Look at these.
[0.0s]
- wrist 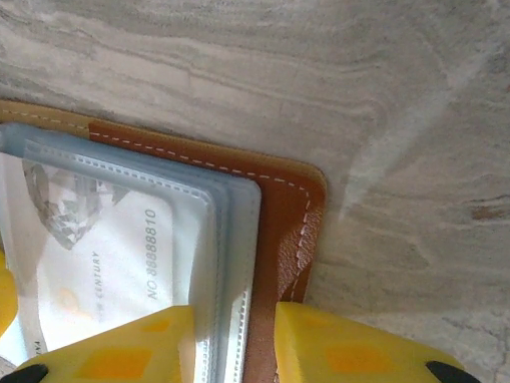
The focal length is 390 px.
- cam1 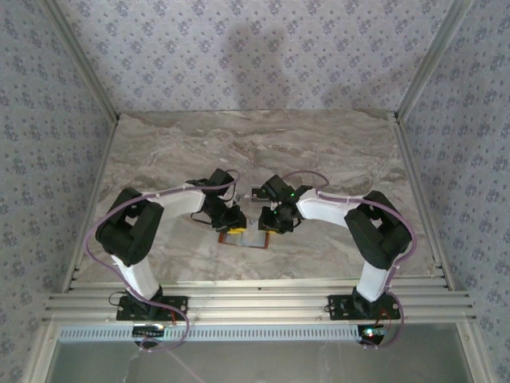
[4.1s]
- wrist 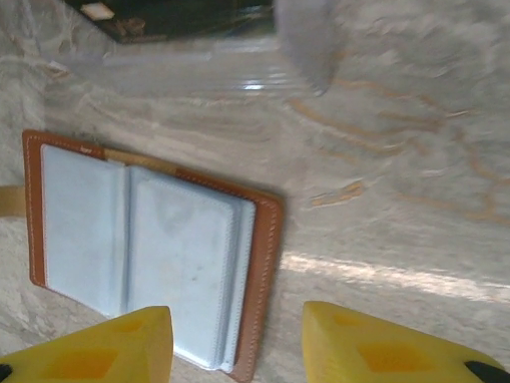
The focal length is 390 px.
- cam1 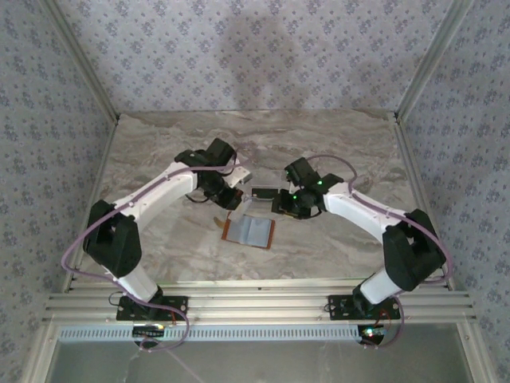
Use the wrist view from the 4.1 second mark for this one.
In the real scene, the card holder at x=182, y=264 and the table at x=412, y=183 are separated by 4.3 inches, point to point.
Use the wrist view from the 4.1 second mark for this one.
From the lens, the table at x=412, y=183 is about 5.9 inches away.
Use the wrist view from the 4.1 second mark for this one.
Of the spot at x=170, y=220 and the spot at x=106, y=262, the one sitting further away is the spot at x=106, y=262.
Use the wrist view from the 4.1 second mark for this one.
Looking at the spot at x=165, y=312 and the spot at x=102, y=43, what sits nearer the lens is the spot at x=165, y=312.
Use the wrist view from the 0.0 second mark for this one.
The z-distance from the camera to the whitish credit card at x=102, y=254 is 3.9 inches.
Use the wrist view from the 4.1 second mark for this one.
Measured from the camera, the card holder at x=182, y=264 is 7.6 inches away.
